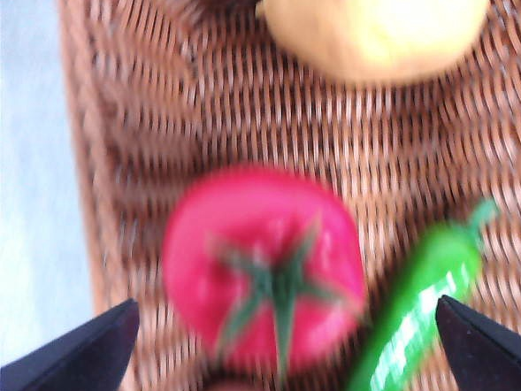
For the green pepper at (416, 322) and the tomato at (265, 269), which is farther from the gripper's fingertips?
The green pepper.
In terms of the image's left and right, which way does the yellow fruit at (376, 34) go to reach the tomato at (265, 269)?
Left.
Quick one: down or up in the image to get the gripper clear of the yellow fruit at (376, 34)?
Down.
